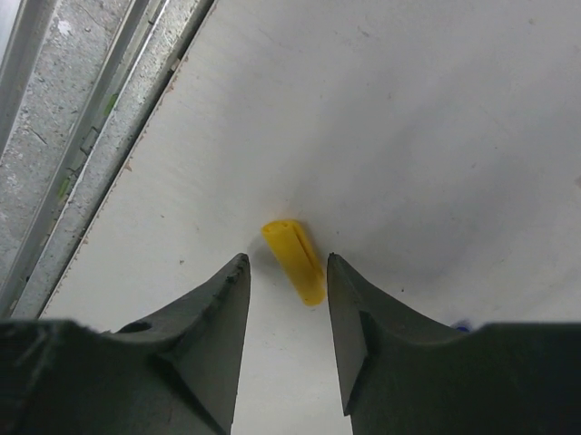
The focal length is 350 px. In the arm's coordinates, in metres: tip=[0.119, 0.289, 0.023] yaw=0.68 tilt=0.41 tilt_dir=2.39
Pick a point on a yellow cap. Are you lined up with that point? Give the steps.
Yellow cap: pixel (285, 236)
Spot straight below the gripper: (288, 261)
Offset right in the image: about -0.001 m
Offset up in the image: about 0.015 m
Image right, in the arm's axes = (cos(yaw), sin(yaw)) = (cos(0.68), sin(0.68)) = (0.778, 0.629)
Image up, in the arm's axes = (-sin(yaw), cos(yaw)) = (-0.629, 0.778)
Move = offset right * image right + offset up * image up = -0.001 * (0.778, 0.629) + 0.015 * (-0.629, 0.778) = (-0.010, 0.011) m
New position = tip + move = (0.119, 0.289) + (-0.010, 0.011) = (0.109, 0.300) m
Length of the move = sqrt((-0.010)^2 + 0.011^2) = 0.015 m
Lined up (within 0.02 m)? 0.015 < 0.02, so yes
